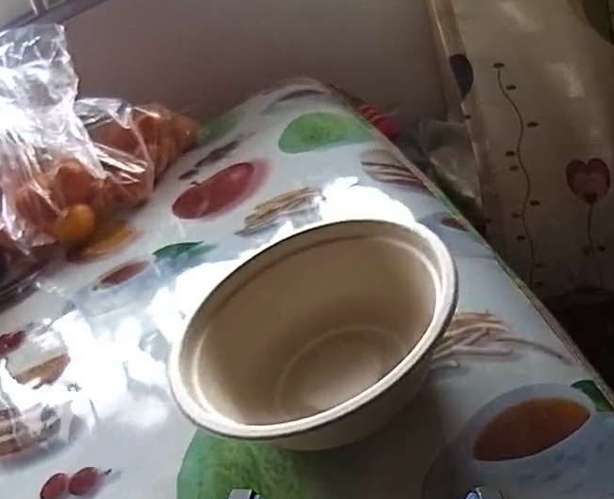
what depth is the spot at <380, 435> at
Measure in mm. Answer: ~236mm
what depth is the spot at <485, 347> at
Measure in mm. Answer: ~255mm
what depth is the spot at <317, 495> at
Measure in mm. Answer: ~224mm
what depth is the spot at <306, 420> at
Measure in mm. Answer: ~191mm
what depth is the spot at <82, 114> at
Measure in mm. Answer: ~563mm
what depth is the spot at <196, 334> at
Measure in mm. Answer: ~269mm
